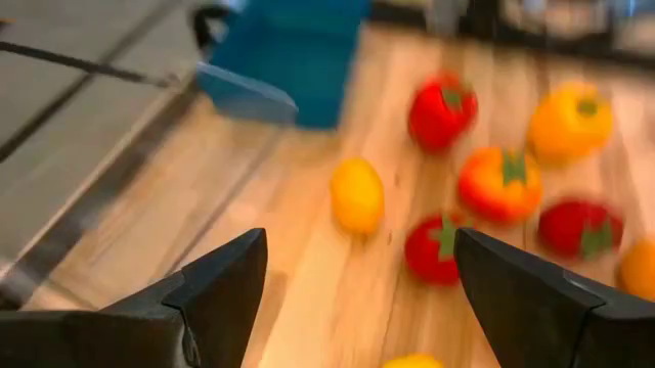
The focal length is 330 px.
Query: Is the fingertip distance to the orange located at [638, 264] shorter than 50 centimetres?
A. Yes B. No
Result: A
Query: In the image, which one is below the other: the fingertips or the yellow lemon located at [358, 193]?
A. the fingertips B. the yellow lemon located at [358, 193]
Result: A
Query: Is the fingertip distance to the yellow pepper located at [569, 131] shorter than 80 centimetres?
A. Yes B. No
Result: A
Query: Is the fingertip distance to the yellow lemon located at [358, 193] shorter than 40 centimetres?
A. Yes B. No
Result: A
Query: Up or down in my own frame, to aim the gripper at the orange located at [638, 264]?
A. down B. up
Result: A
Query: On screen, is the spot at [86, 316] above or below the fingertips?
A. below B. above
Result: A
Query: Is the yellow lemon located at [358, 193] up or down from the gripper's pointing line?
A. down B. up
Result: A
